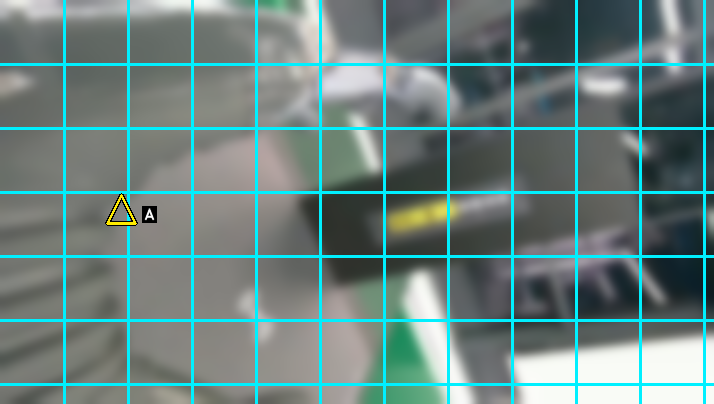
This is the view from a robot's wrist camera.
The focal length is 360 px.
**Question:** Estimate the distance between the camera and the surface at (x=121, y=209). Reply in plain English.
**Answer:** About 30.1 centimetres from the camera.

